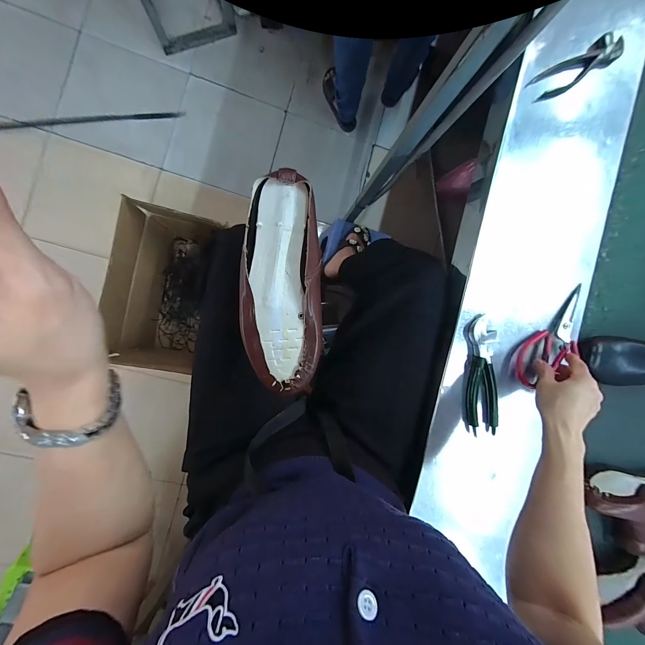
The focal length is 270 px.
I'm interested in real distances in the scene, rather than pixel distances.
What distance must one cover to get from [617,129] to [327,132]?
3.258ft

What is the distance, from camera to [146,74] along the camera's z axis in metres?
1.033

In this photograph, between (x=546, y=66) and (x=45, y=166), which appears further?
(x=45, y=166)

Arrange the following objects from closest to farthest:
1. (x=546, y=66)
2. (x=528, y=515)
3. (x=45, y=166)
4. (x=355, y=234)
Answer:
(x=528, y=515) < (x=546, y=66) < (x=355, y=234) < (x=45, y=166)

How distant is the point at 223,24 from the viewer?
109.3cm

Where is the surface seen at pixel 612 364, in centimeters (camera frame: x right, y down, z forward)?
(49.2, 7.1, 46.7)

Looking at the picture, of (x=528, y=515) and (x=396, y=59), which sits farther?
(x=396, y=59)

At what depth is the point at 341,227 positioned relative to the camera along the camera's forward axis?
36.66 inches

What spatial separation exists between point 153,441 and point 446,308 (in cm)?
115.1

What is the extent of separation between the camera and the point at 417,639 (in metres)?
0.152

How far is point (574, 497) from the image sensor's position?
329 mm

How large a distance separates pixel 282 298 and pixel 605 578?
77.2cm

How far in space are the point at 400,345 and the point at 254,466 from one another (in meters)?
0.292

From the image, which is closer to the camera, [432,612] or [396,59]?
[432,612]

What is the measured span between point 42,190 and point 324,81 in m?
1.187

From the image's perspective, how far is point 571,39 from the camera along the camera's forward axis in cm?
46.8

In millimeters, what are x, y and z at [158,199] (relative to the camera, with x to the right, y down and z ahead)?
(-645, -482, 1077)

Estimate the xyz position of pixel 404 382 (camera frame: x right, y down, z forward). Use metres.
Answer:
(0.139, 0.101, 0.466)

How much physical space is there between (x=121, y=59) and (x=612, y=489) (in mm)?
1824

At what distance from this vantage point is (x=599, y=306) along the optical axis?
0.527 metres

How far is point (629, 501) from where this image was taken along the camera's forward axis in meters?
0.459

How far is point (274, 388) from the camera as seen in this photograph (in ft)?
0.972

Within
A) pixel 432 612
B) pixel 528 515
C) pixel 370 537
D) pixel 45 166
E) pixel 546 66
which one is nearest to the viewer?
pixel 432 612
